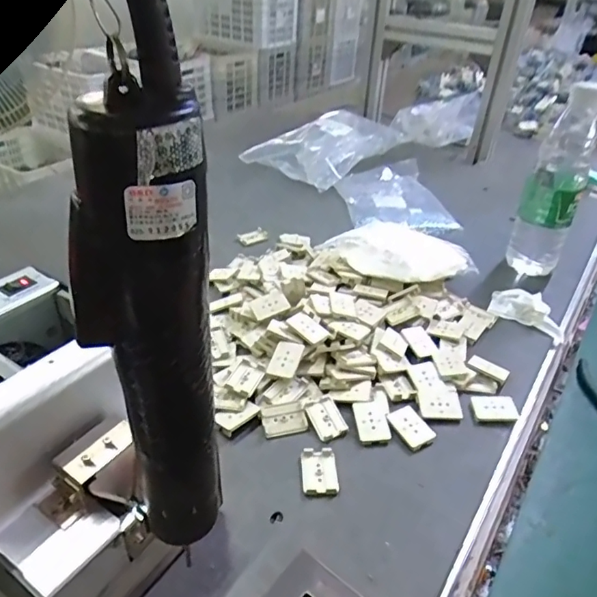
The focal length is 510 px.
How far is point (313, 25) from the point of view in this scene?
2328 millimetres

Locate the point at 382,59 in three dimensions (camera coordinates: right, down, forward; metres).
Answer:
(0.155, -0.439, 0.943)

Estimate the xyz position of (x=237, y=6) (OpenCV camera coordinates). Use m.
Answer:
(-0.263, -1.258, 2.215)

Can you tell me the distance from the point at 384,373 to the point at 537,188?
30.4 centimetres

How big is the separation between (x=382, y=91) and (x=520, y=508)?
788 mm

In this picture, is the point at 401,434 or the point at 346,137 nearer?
the point at 401,434

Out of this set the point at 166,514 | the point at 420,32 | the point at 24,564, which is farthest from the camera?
the point at 420,32

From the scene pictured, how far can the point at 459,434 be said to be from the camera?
0.445m

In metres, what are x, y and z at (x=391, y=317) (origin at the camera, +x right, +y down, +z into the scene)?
(0.098, 0.020, 0.539)

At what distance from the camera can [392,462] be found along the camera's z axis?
1.371 ft

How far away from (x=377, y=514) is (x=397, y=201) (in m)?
0.520

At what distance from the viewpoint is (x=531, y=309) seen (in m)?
0.575

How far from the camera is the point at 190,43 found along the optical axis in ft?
8.353

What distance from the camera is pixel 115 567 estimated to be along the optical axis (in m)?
0.288

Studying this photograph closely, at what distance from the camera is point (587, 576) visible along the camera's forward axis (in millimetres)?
386

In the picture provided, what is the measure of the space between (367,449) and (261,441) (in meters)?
0.088

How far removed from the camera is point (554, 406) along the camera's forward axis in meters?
0.548

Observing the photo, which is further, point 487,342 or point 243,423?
point 487,342

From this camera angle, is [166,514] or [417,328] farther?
[417,328]

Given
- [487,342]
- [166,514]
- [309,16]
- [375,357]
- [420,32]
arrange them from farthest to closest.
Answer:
[309,16]
[420,32]
[487,342]
[375,357]
[166,514]

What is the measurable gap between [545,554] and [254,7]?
232.7 cm

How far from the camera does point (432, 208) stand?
2.527 ft

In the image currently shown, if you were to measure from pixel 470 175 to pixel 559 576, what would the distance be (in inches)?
27.25
